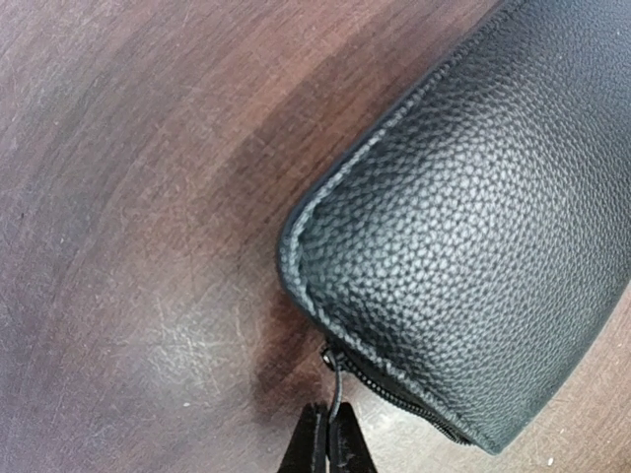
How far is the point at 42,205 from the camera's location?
93mm

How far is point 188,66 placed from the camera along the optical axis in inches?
3.67

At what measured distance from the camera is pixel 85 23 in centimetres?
8.9

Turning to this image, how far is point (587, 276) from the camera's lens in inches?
2.89

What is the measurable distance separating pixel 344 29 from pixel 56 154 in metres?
0.113

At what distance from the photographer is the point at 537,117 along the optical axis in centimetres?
6.5

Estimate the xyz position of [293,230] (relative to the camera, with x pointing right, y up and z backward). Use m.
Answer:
(-0.006, 0.003, -0.065)

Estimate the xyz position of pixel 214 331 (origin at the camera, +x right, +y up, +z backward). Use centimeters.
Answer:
(-3.5, -2.7, -9.9)

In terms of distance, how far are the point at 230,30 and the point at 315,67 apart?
0.033m

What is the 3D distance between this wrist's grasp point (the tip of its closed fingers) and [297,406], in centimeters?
1.4

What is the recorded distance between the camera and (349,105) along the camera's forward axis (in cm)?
9.7

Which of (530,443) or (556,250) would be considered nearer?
(556,250)

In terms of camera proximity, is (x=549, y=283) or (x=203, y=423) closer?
(x=549, y=283)

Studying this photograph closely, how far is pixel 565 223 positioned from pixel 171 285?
0.378 feet

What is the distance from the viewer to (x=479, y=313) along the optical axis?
0.068 m

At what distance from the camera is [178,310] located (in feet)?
0.322

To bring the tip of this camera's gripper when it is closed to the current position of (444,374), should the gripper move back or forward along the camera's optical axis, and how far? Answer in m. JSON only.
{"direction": "back", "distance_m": 0.025}

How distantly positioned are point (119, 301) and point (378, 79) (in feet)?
0.370

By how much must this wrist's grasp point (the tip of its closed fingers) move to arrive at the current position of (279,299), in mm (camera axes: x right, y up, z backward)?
(-15, 37, -7)

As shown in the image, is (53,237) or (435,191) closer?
(435,191)

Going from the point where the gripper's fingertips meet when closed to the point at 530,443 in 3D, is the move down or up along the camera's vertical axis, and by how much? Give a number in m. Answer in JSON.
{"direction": "down", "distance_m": 0.035}

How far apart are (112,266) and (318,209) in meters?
0.078

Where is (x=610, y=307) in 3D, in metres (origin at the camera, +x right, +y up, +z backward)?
(0.095, -0.020, -0.080)

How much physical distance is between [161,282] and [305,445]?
0.217 ft

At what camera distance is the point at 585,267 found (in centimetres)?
7.3
